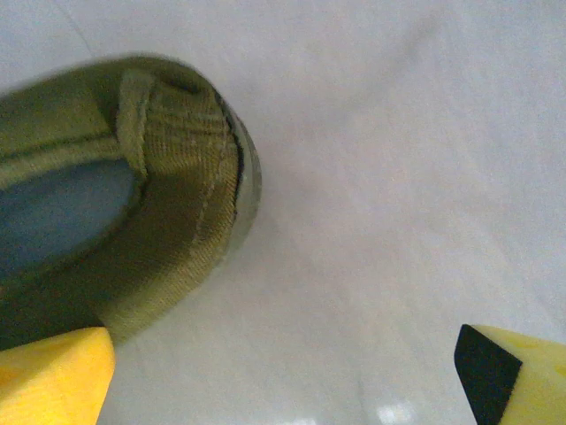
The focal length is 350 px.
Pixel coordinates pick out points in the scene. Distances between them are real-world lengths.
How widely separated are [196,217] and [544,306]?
0.134m

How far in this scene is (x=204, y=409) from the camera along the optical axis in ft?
0.440

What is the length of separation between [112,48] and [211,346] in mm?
118

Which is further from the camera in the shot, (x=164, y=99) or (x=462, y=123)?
(x=462, y=123)

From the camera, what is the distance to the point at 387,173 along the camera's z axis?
5.10 inches

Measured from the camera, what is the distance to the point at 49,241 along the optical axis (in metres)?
0.125

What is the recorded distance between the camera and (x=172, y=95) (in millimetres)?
94

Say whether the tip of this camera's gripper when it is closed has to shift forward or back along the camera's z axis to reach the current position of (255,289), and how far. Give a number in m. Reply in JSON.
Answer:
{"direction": "forward", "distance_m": 0.039}

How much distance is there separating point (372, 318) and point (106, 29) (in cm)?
14.7

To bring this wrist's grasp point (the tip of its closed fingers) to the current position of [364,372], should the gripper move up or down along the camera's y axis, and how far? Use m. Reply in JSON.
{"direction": "down", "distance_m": 0.026}

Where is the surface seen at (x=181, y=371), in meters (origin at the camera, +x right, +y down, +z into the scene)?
(-0.038, 0.061, 0.133)

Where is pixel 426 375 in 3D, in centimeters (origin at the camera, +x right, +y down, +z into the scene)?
(5.7, 6.3, 13.3)

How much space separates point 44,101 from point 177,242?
0.202 ft

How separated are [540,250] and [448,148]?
53 millimetres

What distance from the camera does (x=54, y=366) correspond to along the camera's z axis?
0.235ft

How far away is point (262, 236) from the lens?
0.429 feet

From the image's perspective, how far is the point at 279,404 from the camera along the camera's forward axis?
13.4 centimetres

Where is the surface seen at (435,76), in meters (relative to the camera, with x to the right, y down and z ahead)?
(0.058, -0.051, 0.128)

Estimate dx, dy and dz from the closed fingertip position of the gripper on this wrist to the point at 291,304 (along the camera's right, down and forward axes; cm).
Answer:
(0.3, -0.1, 3.9)

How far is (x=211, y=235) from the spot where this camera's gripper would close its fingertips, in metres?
0.037

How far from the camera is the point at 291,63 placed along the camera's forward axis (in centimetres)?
12.8

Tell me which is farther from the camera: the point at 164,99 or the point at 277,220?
the point at 277,220

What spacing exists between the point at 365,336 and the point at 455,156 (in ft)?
0.248

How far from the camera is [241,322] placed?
5.22 inches
